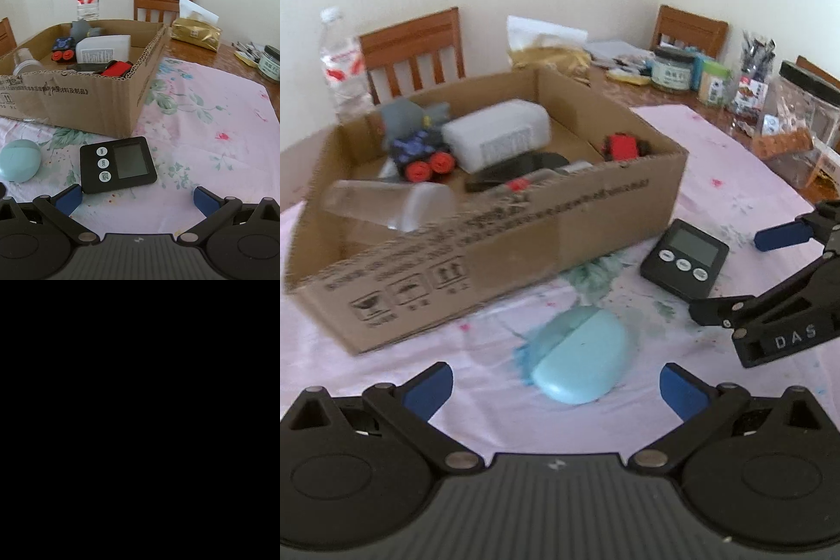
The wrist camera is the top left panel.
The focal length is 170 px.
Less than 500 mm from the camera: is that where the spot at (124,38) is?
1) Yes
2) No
1)
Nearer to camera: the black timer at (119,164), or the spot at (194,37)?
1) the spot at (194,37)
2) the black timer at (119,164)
2)
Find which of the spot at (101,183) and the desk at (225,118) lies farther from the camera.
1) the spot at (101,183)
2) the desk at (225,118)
2)
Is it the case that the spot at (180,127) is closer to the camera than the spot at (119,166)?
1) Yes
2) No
2)
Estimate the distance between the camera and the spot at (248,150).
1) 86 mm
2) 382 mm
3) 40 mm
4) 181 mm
4)
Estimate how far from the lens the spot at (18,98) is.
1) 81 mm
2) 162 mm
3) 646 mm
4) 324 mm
2)
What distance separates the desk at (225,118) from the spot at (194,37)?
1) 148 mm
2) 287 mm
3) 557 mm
2)
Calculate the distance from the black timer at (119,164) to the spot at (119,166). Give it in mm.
2 mm
